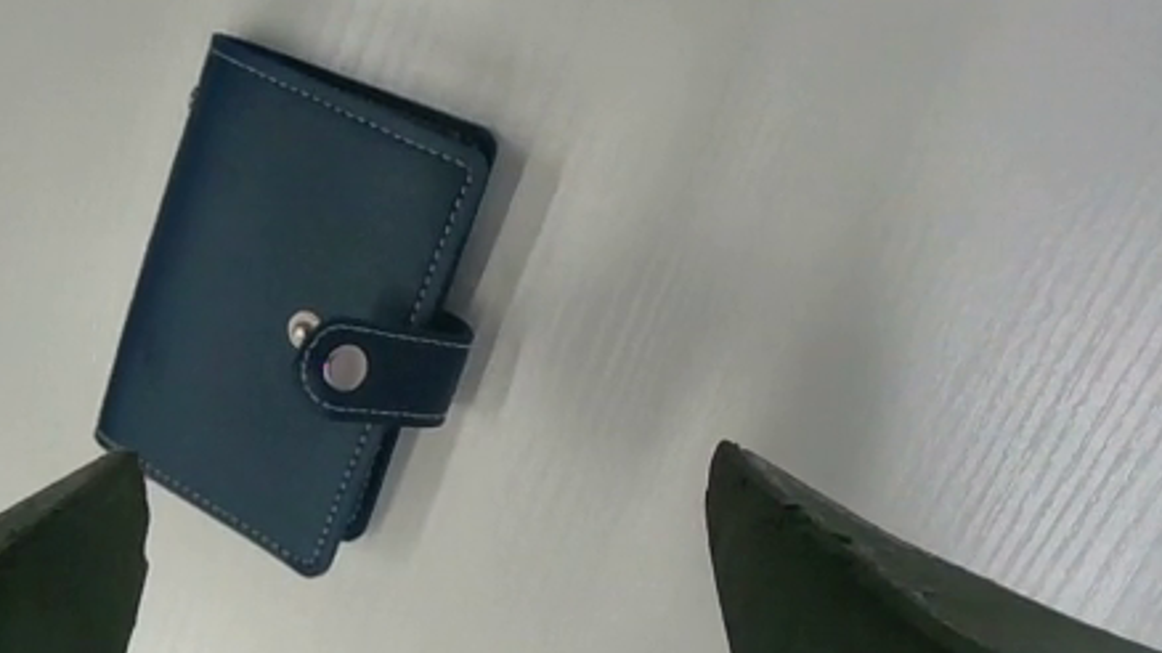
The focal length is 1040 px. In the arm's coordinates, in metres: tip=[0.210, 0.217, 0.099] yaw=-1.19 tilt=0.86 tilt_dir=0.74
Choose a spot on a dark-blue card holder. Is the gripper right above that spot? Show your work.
Dark-blue card holder: at (287, 335)
Spot straight below the gripper: (580, 390)
Offset right in the image ~ -0.065 m
Offset up in the image ~ 0.011 m
Image right, in the arm's axes = (cos(yaw), sin(yaw)) = (cos(-1.19), sin(-1.19)) = (0.372, -0.928)
Image up, in the arm's axes = (-sin(yaw), cos(yaw)) = (0.928, 0.372)
Move = offset right * image right + offset up * image up = -0.065 * (0.372, -0.928) + 0.011 * (0.928, 0.372) = (-0.014, 0.064) m
Target = tip + move = (0.210, 0.217) + (-0.014, 0.064) = (0.196, 0.281) m
Length of the move = sqrt((-0.014)**2 + 0.064**2) = 0.066 m
Lined up (within 0.02 m)? 0.066 >= 0.02, so no
